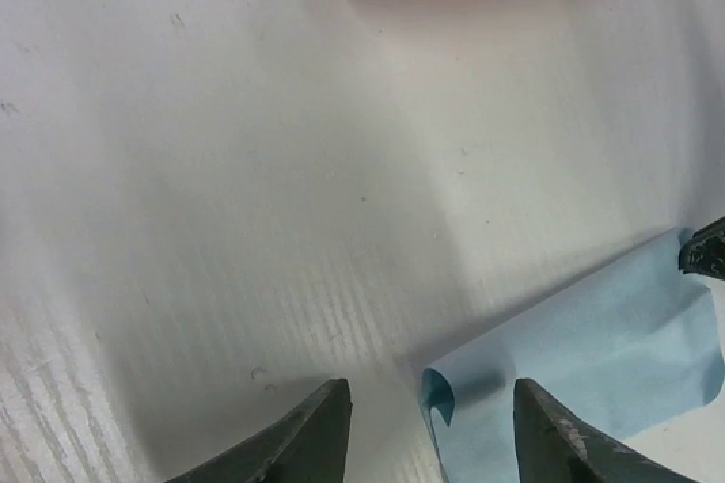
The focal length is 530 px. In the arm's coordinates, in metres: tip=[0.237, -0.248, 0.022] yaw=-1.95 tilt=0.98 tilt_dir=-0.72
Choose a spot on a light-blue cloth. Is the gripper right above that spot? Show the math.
Light-blue cloth: at (623, 343)
Where the gripper would land: (409, 385)
Offset right in the image ~ 0.087 m
Offset up in the image ~ 0.011 m
Image right, in the arm's axes = (cos(yaw), sin(yaw)) = (cos(-1.95), sin(-1.95)) = (-0.370, -0.929)
Image up, in the arm's axes = (-sin(yaw), cos(yaw)) = (0.929, -0.370)
Move = offset right * image right + offset up * image up = 0.087 * (-0.370, -0.929) + 0.011 * (0.929, -0.370) = (-0.022, -0.085) m
New position = tip + move = (0.237, -0.248) + (-0.022, -0.085) = (0.215, -0.333) m
Length of the move = sqrt((-0.022)**2 + (-0.085)**2) = 0.088 m
Lined up (within 0.02 m)? 0.088 >= 0.02, so no
